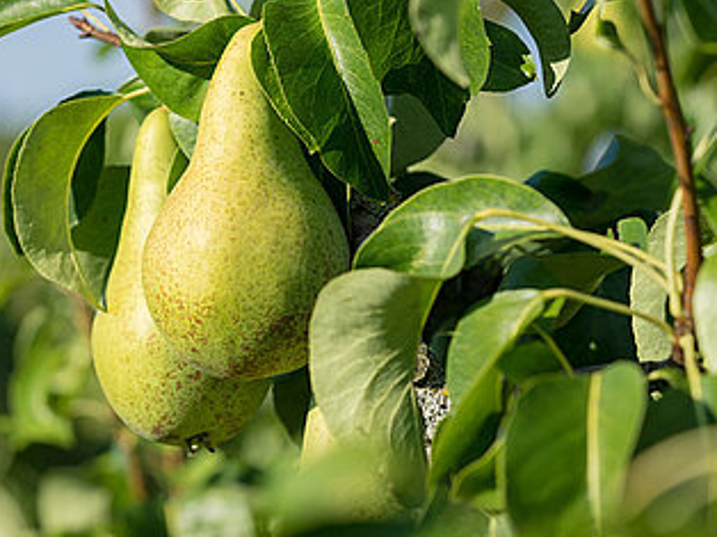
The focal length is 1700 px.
### What's the distance from my viewpoint to the green leaf seen at [373, 369]? Use centimetres. No need to be exact.
50 centimetres

### Actual length of the ripe pear seen at [243, 236], please. Use centimetres. No need to be exact.
11 centimetres

### Measure the width of the ripe pear seen at [243, 236] from the image. Use centimetres. No need to be exact.
6 centimetres

### camera to the ripe pear seen at [243, 236] distance pls
Use centimetres. No need to be exact.
54 centimetres

